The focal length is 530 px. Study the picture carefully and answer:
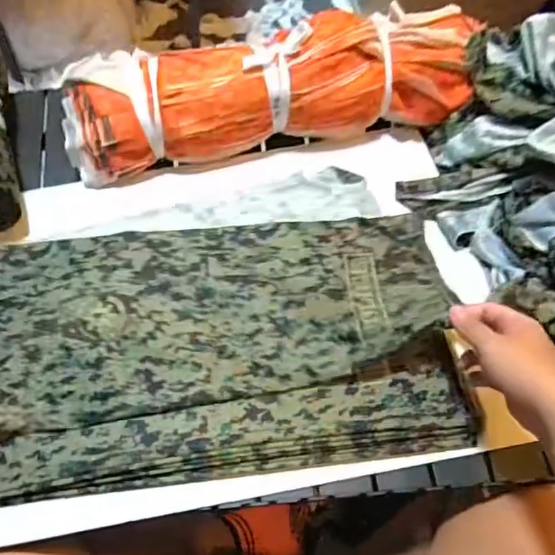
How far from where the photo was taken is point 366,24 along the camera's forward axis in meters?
0.707

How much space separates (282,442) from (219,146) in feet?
1.224

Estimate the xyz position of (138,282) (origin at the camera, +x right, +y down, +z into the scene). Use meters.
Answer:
(-0.159, 0.007, 0.594)

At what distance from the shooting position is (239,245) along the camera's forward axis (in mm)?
642

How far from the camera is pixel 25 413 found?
0.500 metres

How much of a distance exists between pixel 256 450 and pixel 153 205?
1.101 feet

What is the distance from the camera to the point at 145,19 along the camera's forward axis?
1629 mm

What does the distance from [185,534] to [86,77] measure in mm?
612

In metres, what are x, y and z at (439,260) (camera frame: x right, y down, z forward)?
(0.187, -0.015, 0.666)

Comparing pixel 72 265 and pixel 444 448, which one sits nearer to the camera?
pixel 444 448

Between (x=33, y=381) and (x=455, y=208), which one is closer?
(x=33, y=381)

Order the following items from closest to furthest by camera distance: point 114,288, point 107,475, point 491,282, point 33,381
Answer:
point 107,475
point 33,381
point 114,288
point 491,282

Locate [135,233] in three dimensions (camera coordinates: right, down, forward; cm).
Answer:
(-17.1, -5.2, 63.1)

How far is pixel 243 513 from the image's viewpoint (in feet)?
2.524

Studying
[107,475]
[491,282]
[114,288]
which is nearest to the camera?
[107,475]

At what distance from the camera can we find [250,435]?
1.677 feet

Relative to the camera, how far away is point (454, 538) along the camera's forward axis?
1.816ft

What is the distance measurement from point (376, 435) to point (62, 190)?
18.91 inches

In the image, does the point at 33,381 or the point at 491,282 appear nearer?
the point at 33,381

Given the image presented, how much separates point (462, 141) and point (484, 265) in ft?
0.547

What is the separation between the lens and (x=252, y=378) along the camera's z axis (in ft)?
1.783

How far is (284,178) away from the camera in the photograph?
2.302 feet

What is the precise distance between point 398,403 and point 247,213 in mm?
290
